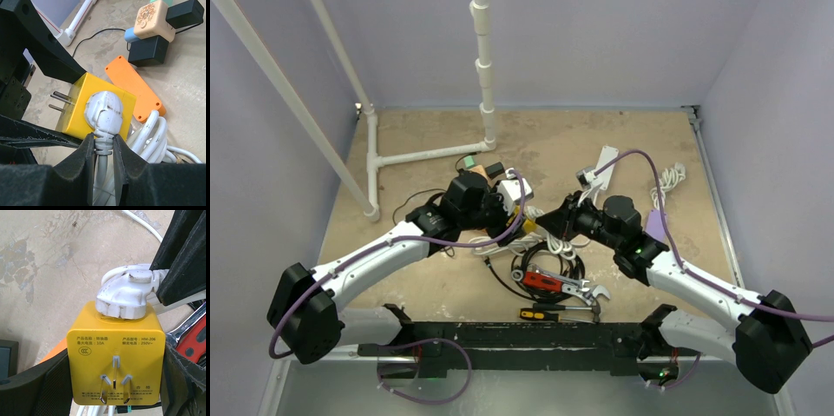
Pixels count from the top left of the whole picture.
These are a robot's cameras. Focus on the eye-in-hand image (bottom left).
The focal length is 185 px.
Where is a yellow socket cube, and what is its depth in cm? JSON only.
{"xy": [115, 338], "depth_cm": 10.9}
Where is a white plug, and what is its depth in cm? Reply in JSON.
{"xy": [123, 298], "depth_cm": 11.3}
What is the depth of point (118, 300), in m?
0.113
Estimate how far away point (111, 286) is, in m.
0.115
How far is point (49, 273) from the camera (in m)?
0.311
